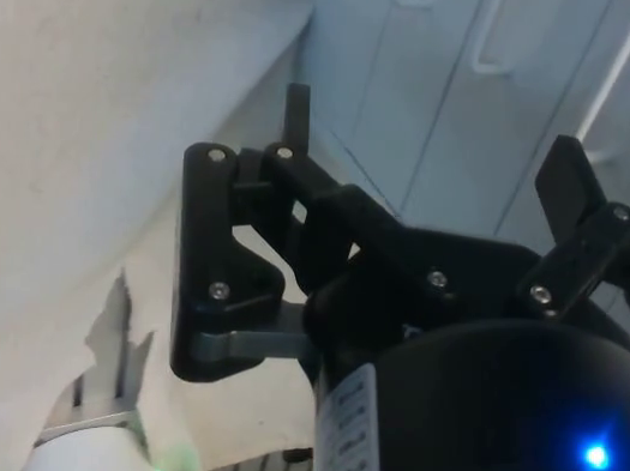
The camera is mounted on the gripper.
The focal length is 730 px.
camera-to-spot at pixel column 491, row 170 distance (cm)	37.5
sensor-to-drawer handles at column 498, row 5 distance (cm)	32.9
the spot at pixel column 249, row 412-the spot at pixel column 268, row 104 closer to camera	spot at pixel column 268, row 104
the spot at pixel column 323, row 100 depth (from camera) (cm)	53.2
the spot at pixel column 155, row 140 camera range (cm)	54.4
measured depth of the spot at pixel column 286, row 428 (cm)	90.4
